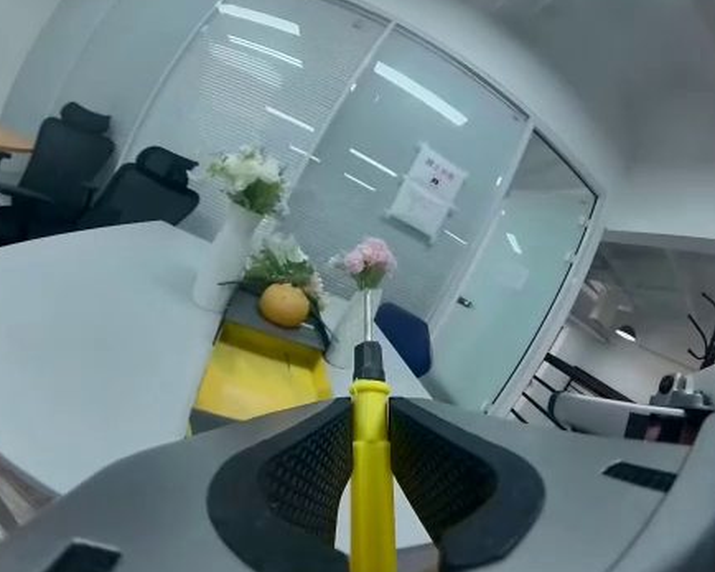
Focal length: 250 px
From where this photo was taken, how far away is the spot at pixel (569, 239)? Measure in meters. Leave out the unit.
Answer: 1.619
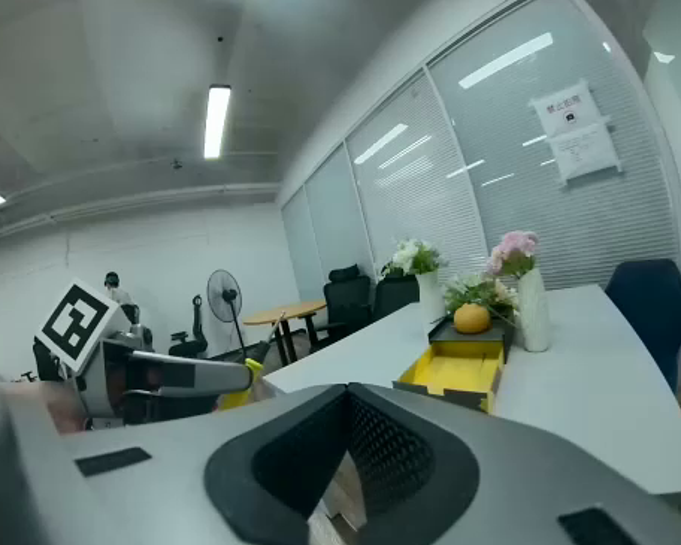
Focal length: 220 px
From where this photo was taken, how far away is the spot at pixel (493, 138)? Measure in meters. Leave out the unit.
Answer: 1.063
